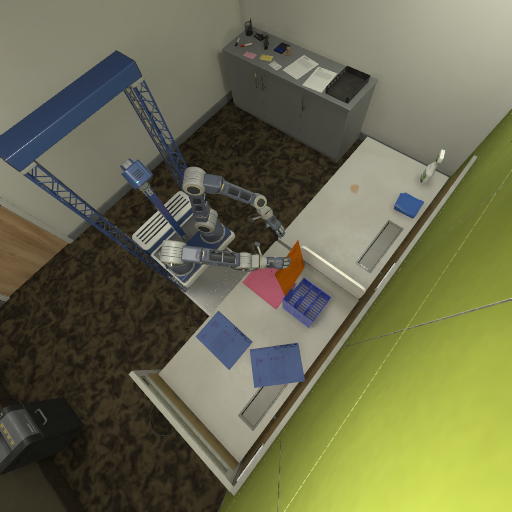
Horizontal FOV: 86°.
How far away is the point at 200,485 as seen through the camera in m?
2.131

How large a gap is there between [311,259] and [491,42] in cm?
193.9

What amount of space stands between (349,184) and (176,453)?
8.465 ft

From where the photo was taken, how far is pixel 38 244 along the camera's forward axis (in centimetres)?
279.9

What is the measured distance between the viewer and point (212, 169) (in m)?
3.264

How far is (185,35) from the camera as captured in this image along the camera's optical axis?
8.846ft

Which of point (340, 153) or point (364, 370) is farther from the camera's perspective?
point (340, 153)

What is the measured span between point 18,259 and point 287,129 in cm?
319.4

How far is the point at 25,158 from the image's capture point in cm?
93.1

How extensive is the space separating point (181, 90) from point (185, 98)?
0.107 meters

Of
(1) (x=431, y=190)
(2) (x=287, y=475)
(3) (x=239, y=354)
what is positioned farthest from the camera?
(1) (x=431, y=190)

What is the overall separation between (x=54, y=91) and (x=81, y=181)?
832 mm

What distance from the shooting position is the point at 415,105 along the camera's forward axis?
251.6 cm

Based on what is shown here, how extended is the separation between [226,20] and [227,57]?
369 millimetres

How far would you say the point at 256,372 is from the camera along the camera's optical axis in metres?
1.692

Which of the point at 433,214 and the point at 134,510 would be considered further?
the point at 134,510

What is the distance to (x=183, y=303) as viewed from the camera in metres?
2.687

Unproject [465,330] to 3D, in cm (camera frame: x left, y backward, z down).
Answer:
(-33.1, -43.0, 11.8)

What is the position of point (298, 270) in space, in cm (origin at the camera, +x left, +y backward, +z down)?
(-23.9, -152.8, 8.1)

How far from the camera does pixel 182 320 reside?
262.5 cm

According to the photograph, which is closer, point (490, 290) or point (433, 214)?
point (490, 290)

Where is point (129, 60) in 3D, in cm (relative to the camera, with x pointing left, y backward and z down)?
(47.4, -102.0, -73.3)

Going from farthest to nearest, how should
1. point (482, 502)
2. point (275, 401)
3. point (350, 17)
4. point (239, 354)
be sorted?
point (350, 17) → point (239, 354) → point (275, 401) → point (482, 502)
